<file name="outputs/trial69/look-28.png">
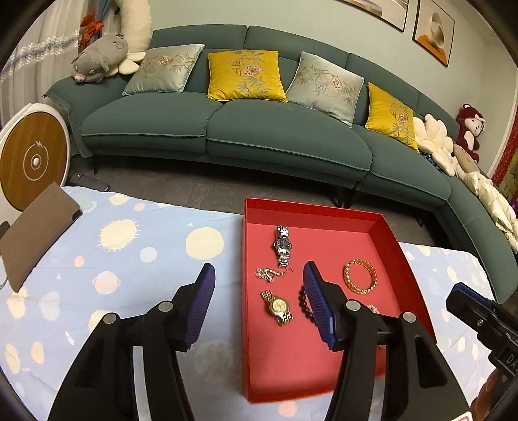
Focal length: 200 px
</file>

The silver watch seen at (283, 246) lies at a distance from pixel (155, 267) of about 16.8 cm.
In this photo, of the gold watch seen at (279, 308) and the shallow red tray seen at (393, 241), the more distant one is the shallow red tray.
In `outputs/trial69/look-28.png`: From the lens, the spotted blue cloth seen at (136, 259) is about 22.0 cm away.
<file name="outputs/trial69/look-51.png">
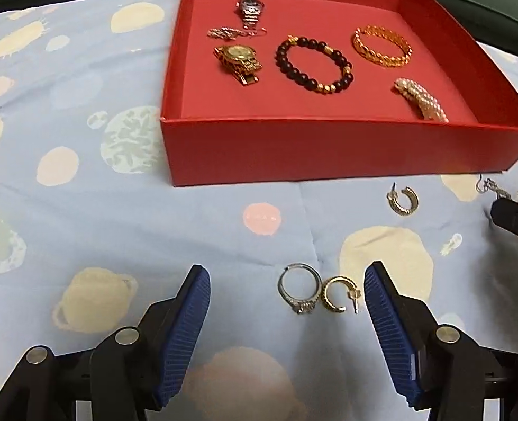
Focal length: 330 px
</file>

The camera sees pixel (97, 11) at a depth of 25.3 cm.
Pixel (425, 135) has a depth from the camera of 15.0 cm.
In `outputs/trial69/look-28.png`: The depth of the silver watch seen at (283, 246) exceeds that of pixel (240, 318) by 6.6 cm.
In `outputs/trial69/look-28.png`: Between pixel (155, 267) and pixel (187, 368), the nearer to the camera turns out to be pixel (187, 368).
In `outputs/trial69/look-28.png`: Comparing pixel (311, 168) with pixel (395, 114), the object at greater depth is pixel (395, 114).
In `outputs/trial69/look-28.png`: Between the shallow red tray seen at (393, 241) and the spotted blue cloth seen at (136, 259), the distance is 37.6 cm.
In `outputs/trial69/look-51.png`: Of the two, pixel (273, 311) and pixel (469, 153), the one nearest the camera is pixel (273, 311).
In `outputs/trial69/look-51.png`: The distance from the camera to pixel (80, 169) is 16.9 cm.
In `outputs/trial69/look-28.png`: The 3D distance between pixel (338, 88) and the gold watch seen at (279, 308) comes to 114.8 cm.
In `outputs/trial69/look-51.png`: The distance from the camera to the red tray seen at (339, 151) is 15.6 cm.
